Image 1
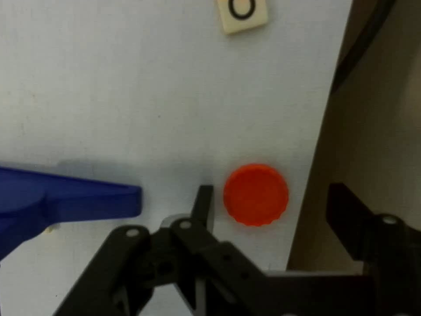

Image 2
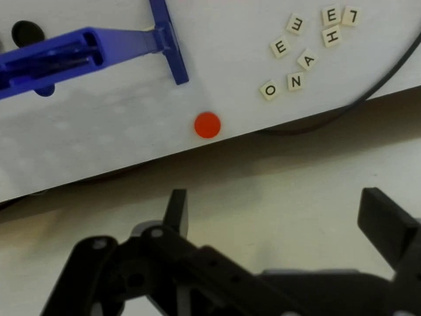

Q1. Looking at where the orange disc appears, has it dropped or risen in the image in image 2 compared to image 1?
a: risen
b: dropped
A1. a

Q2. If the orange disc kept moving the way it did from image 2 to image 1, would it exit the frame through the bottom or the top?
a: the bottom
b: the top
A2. a

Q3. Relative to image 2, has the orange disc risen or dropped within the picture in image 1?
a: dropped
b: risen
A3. a

